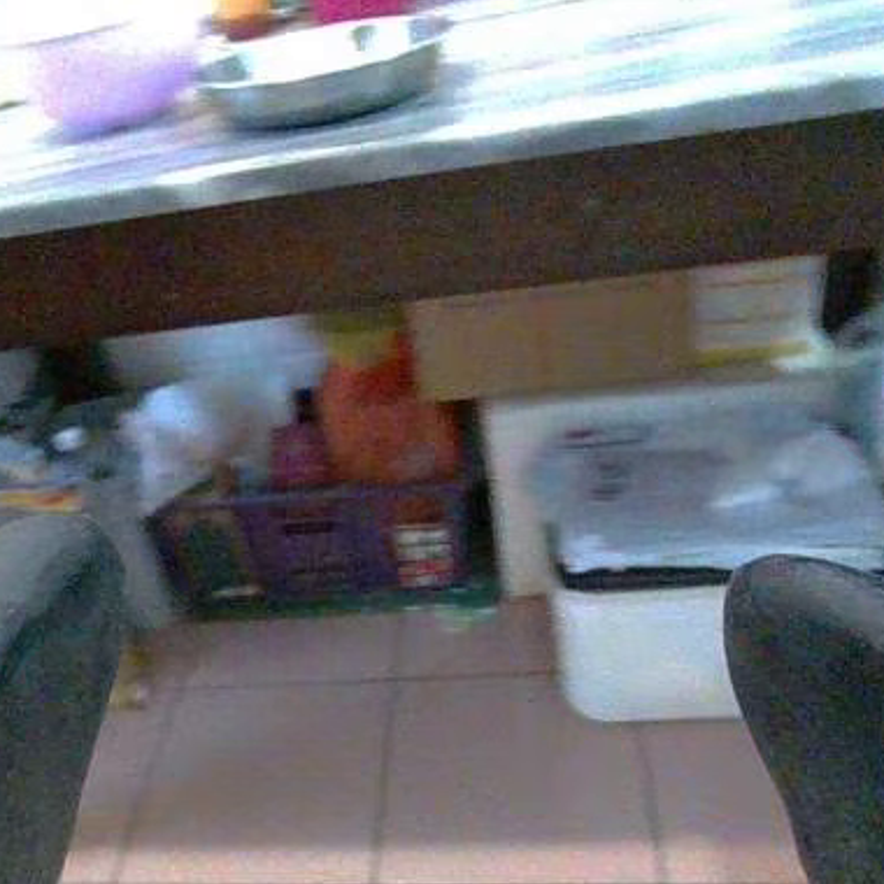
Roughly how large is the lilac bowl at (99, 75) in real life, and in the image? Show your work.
Actual span ≈ 10.8 cm
Edge pixels: (33, 102), (195, 38)
Apparent span = √((195 − 33)² + (102 − 38)²) = 174 px
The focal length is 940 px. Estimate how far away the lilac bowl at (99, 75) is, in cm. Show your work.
Distance = focal length × actual span / apparent span = 940 × 10.8 / 174 = 58.3 cm
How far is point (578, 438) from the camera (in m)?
1.023
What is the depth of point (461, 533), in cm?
117.9
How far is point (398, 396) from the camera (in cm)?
110.2
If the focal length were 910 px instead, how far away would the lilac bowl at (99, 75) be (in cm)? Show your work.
Distance = focal length × actual span / apparent span = 910 × 10.8 / 174 = 56.5 cm
